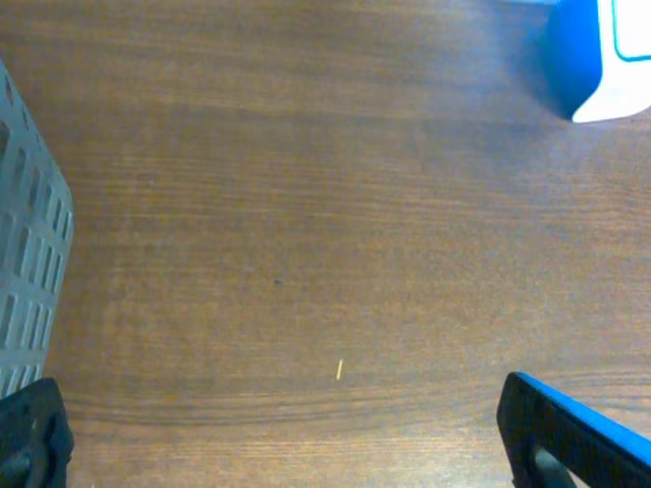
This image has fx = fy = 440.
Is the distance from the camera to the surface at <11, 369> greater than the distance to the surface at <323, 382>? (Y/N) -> N
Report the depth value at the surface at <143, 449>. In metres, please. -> I'd estimate 0.312 metres.
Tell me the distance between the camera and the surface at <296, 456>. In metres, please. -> Estimated at 0.331 metres.
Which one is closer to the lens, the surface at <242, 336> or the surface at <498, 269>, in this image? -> the surface at <242, 336>
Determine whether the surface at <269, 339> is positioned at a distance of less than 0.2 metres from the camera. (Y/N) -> N
